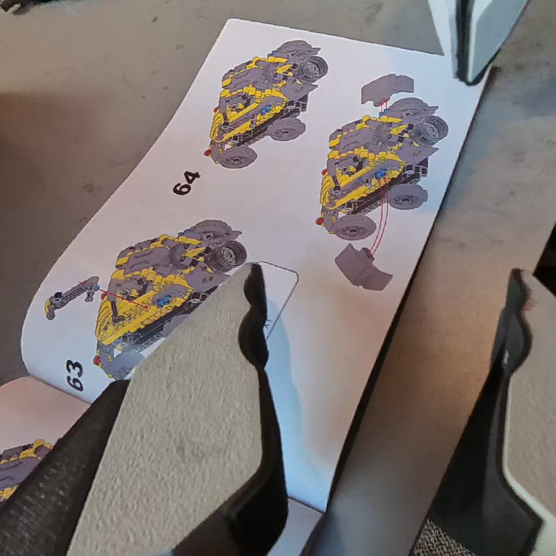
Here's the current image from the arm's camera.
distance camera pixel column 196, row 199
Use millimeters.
I'd estimate 211 mm.
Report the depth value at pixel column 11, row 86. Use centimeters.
Around 27.6 cm.
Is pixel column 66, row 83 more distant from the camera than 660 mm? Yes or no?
No.
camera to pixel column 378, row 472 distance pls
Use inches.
About 5.9 in from the camera.
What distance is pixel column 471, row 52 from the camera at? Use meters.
Maybe 0.162 m.
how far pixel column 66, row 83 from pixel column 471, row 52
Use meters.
They're about 0.192 m apart.
